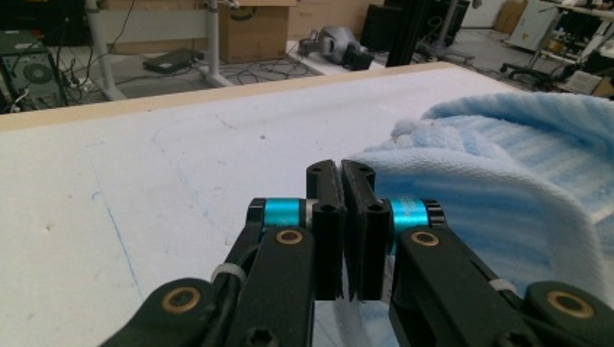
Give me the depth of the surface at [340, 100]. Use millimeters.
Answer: 420 millimeters
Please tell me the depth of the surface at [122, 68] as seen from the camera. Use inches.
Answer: 76.9 inches
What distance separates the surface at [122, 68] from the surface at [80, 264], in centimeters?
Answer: 217.1 centimeters
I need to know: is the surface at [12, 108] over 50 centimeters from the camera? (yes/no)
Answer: yes
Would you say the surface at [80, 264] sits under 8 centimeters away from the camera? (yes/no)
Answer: no
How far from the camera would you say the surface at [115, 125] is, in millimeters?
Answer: 295 millimeters
